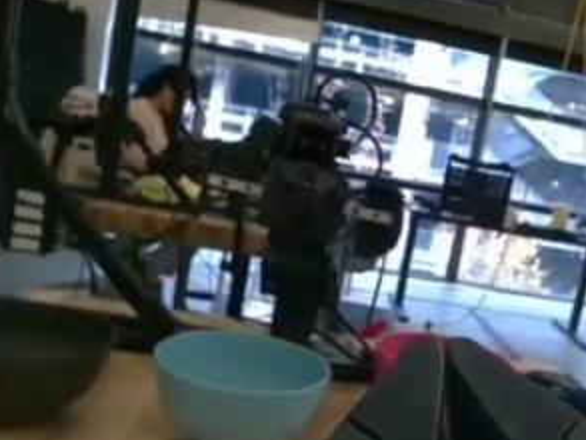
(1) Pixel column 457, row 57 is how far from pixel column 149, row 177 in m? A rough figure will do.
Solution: 2.98 m
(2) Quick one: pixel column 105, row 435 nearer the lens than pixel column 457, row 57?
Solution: Yes
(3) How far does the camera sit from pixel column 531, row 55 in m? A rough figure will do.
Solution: 4.38 m
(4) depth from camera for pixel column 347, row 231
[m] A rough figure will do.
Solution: 0.61 m
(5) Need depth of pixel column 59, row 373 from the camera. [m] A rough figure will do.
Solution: 0.53 m
